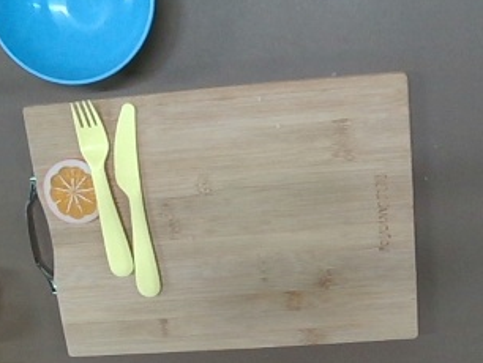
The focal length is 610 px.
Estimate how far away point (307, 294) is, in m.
0.551
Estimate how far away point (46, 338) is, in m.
0.596
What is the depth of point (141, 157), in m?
0.532
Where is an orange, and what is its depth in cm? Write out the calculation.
Location: (70, 194)
Endpoints: (70, 160), (70, 221)
Size in pixels = 221 − 160 = 61 px
True size ≈ 5.5 cm
Distance = focal length × true size / size in pixels = 610 × 5.5 / 61 = 55.0 cm
